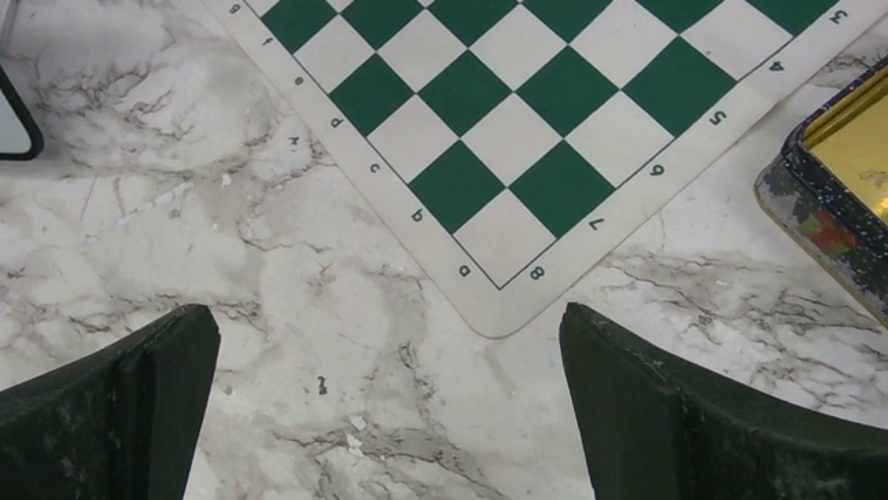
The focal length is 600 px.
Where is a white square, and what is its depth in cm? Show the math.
Location: (619, 136)
Edges: (593, 164), (645, 112)
Span in pixels = sqrt((645 - 593)^2 + (164 - 112)^2) = 74 px
True span ≈ 3.6 cm
Distance from the camera = focal length * true span / span in pixels = 600 * 3.6 / 74 = 29.2 cm
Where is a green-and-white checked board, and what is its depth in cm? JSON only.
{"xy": [526, 59], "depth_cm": 31.2}
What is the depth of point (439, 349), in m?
0.292
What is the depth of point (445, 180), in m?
0.309
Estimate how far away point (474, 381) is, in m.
0.284
